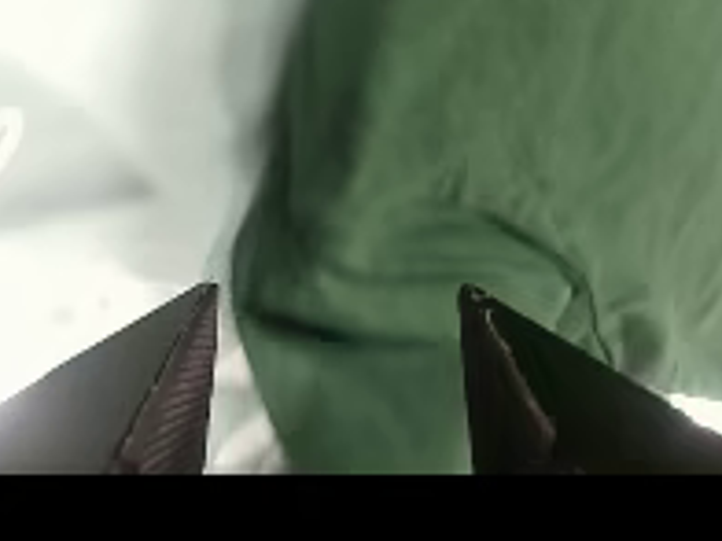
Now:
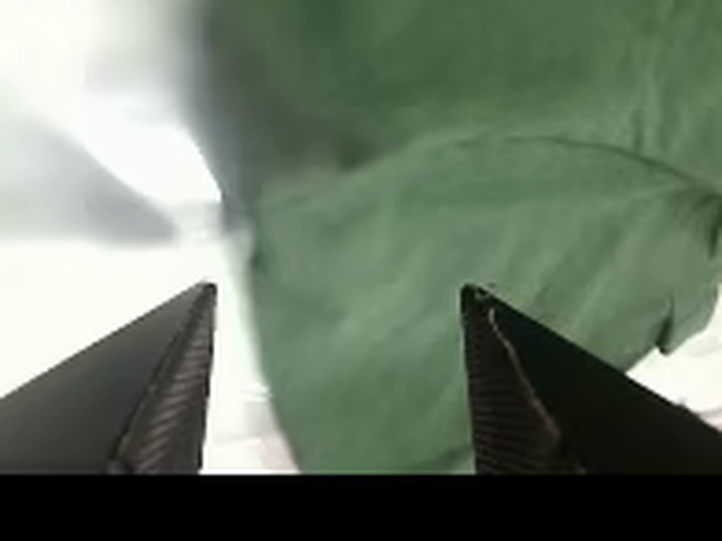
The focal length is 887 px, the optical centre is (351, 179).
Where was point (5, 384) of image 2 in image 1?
out of view
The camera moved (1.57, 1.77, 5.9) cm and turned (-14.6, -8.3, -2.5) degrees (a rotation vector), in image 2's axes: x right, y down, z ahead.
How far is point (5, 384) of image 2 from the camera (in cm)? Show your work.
Same point in image 1: out of view, so can't triangulate
Depth by eye ≈ 18.3 cm
